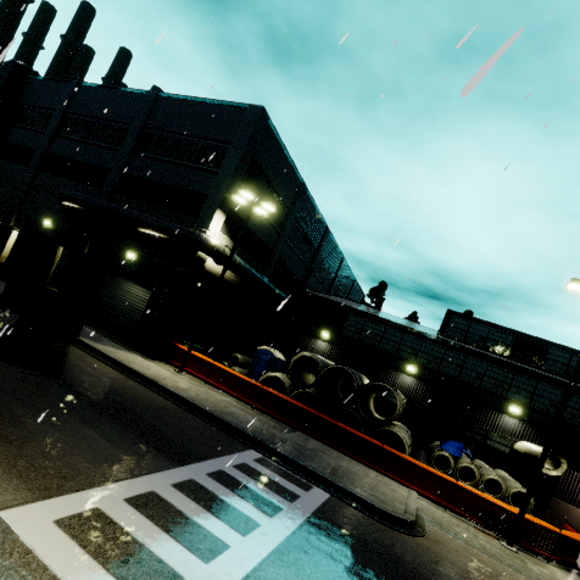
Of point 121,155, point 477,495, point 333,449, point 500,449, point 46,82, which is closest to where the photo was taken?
point 477,495

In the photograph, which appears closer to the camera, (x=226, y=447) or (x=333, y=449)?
(x=226, y=447)

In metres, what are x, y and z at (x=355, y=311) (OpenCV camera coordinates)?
(4.41, 1.57, 27.33)

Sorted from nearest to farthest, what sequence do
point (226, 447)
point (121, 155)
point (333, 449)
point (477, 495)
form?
point (226, 447) → point (477, 495) → point (333, 449) → point (121, 155)

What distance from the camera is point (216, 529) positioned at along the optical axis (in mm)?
6708

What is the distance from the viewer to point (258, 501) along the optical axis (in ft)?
28.5

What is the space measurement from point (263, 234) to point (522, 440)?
65.3 ft

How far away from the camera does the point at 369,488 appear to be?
13029mm

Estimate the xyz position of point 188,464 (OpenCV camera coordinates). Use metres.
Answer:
(-2.48, 4.24, 8.99)

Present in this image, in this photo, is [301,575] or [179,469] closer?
[301,575]

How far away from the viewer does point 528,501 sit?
13.9 meters

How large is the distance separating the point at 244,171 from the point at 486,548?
796 inches

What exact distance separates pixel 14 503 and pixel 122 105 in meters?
27.4

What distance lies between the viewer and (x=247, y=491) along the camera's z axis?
8.98 m

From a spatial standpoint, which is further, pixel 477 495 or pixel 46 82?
pixel 46 82

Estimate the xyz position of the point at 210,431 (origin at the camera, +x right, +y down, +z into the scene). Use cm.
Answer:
(-266, 470, 1238)

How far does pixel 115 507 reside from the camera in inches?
236

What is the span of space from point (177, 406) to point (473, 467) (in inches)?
537

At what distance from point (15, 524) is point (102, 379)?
8.81 metres

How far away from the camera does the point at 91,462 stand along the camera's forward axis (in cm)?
711

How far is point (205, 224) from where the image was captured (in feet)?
70.1

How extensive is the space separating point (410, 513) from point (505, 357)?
17962 millimetres

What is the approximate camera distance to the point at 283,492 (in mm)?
9887
